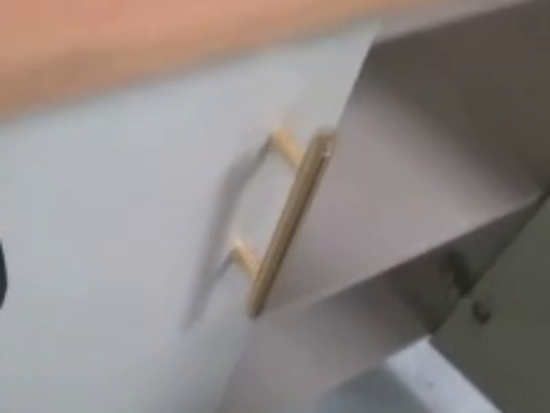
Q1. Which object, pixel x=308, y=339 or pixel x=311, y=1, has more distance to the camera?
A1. pixel x=308, y=339

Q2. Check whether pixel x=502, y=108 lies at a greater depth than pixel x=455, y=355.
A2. no

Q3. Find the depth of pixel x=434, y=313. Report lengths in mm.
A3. 961

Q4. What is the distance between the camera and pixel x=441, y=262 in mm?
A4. 927

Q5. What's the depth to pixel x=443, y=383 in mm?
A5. 1043

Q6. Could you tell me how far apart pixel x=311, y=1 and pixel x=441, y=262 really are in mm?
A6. 729

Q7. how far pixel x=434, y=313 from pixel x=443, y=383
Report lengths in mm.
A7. 140

